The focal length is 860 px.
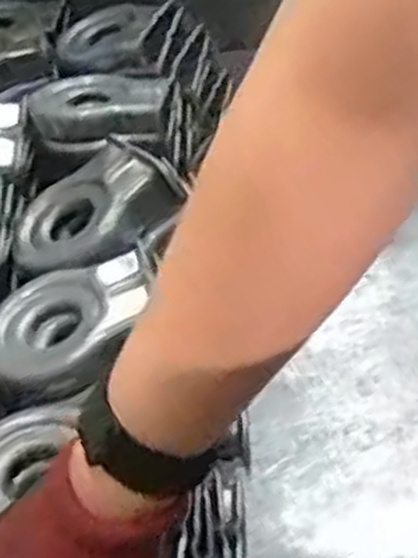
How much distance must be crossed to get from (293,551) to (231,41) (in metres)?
0.655

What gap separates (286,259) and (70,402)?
0.973 feet

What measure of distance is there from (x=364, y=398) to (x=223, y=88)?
1.229 feet

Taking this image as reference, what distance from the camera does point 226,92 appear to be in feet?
2.913

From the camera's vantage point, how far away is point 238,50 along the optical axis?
1044 mm

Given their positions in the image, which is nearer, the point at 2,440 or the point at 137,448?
the point at 137,448

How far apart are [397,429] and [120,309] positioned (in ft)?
0.778

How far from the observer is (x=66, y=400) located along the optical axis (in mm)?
574

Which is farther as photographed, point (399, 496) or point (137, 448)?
point (399, 496)

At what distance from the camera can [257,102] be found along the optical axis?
31.6cm

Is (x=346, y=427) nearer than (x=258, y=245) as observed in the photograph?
No

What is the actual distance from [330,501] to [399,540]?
5.5 cm

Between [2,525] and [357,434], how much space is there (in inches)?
11.80

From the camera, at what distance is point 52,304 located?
62.4 cm

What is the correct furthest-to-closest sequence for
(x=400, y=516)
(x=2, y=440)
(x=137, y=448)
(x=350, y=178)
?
(x=400, y=516) → (x=2, y=440) → (x=137, y=448) → (x=350, y=178)

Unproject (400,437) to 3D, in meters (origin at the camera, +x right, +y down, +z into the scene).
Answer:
(0.146, 0.121, 0.660)

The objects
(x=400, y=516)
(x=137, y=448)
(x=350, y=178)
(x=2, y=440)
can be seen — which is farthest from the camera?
(x=400, y=516)

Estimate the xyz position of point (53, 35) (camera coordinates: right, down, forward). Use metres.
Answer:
(-0.160, -0.252, 0.898)

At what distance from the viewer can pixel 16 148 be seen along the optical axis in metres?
0.745

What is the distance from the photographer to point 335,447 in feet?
2.167

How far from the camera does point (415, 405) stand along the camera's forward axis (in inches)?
26.52

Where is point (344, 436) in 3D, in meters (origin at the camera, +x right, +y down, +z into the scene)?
(0.104, 0.119, 0.665)

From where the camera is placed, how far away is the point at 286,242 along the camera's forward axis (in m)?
0.308
